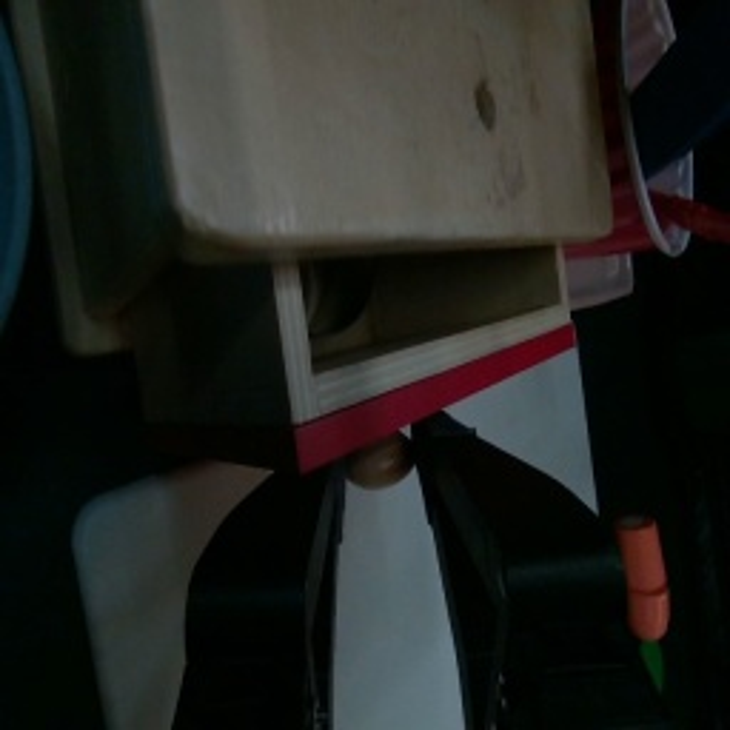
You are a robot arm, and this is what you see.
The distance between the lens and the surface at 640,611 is 19.9 inches.
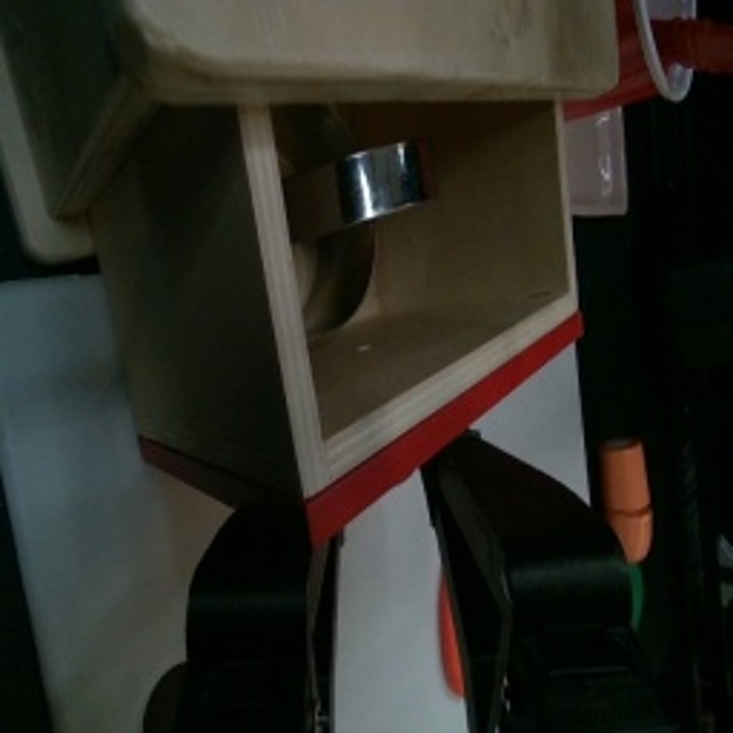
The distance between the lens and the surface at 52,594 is 5.5 inches.
